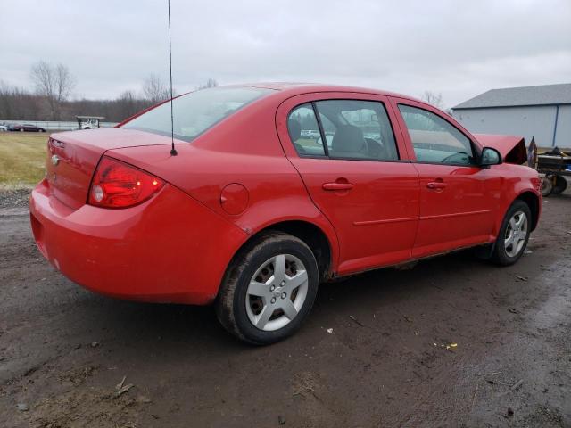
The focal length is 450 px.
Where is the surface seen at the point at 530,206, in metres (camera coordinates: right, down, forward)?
(2.76, -0.09, 5.08)

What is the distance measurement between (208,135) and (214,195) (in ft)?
1.39

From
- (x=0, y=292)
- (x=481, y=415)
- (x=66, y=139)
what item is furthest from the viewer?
(x=0, y=292)

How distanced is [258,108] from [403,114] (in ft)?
4.58

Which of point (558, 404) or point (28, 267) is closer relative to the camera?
point (558, 404)

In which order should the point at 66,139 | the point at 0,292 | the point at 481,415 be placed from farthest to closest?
1. the point at 0,292
2. the point at 66,139
3. the point at 481,415

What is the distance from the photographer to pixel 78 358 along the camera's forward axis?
2.66m

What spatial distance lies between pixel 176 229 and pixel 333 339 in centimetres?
137

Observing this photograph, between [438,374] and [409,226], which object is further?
[409,226]

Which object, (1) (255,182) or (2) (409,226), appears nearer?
(1) (255,182)

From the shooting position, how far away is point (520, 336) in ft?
10.7

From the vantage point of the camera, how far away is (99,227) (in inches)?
90.8

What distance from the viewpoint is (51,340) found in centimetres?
284

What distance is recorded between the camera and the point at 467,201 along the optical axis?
3984 mm

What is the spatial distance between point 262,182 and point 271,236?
0.35 m

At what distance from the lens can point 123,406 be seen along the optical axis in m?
2.26

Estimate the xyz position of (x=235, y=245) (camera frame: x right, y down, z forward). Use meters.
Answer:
(-0.29, 0.18, 2.57)

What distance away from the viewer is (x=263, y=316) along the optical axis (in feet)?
9.29

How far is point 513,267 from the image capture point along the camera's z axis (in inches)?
192

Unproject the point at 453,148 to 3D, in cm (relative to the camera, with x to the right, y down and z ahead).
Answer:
(151, -59, 405)

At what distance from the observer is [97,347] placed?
279 centimetres

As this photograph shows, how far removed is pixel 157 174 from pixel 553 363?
8.97 feet

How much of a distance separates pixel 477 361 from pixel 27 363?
108 inches
